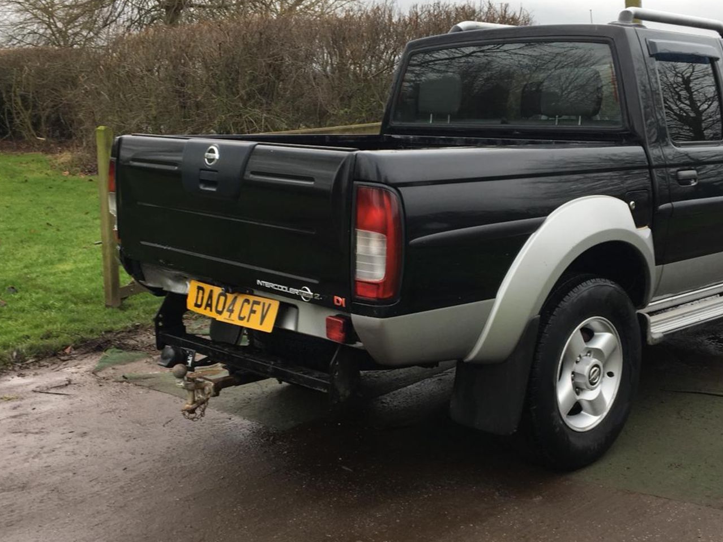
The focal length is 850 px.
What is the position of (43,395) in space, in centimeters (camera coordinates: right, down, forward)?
(-192, 76, 531)

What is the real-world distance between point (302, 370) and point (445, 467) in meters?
0.98

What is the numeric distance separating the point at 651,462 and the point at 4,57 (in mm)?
21492

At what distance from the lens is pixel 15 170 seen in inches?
672

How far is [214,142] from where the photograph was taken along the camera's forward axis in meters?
3.71

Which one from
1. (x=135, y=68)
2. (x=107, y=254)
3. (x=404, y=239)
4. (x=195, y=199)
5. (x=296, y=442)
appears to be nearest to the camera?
(x=404, y=239)

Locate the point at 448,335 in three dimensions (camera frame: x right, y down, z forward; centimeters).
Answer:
(35, 26, 337)

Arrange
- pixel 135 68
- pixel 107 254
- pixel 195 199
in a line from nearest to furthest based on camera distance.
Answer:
pixel 195 199
pixel 107 254
pixel 135 68

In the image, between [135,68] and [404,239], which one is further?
[135,68]

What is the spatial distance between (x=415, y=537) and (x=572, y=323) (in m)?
1.17

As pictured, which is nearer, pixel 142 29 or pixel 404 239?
pixel 404 239

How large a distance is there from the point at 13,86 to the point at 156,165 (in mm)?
19145

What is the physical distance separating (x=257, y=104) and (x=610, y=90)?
422 inches

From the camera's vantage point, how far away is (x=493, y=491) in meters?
3.83

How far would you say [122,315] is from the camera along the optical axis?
271 inches

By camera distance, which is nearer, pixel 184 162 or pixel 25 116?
pixel 184 162

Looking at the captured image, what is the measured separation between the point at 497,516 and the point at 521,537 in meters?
0.21

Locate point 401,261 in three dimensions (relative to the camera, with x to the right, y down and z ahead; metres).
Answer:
(0.15, -0.03, 3.11)

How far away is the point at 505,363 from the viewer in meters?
3.58

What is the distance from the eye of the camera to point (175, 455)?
14.3 feet

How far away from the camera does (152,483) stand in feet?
13.2

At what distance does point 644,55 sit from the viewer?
4.28 m

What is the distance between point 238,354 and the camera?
3.89 meters
